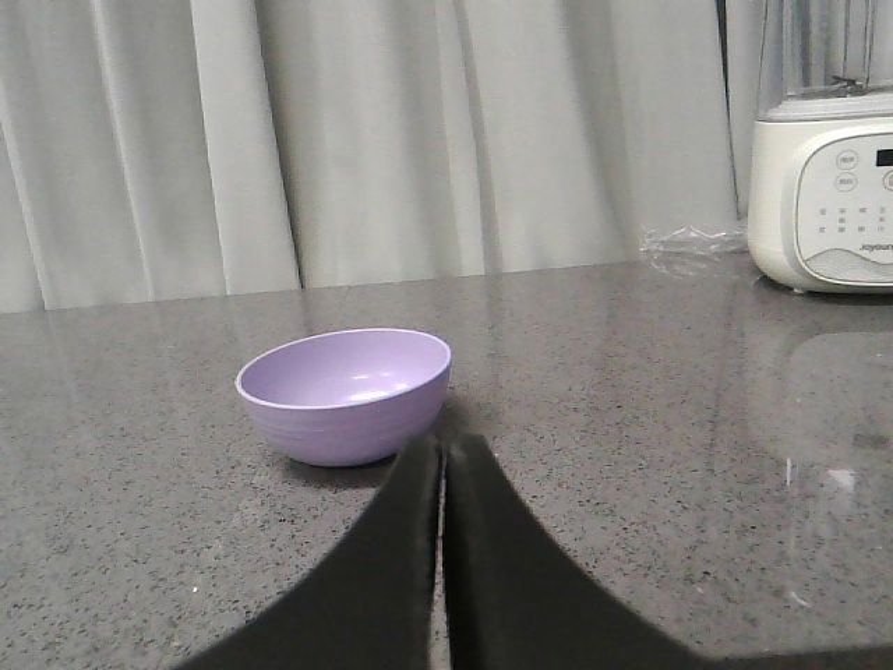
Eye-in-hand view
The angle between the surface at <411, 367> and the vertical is 21 deg.
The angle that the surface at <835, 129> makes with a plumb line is 43 deg.
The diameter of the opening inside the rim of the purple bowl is 5.0 inches.
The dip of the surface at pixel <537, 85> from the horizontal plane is 88 deg.
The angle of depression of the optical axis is 18 deg.
